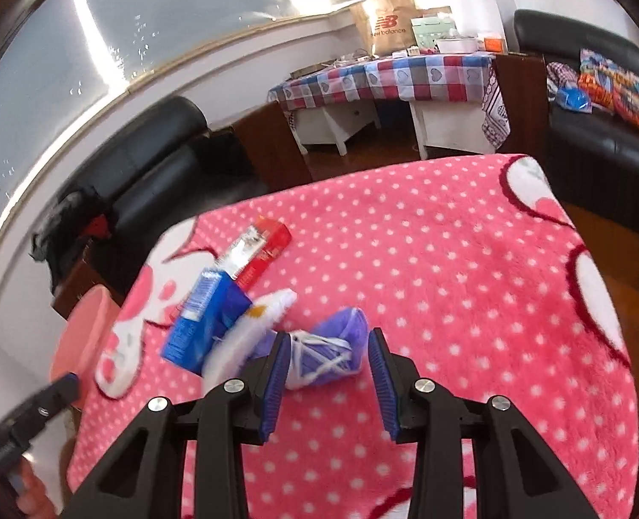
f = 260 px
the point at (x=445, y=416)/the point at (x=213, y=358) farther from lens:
The point at (x=213, y=358).
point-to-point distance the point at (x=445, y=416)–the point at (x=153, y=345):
11.2 inches.
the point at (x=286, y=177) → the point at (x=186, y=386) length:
29.7 inches.
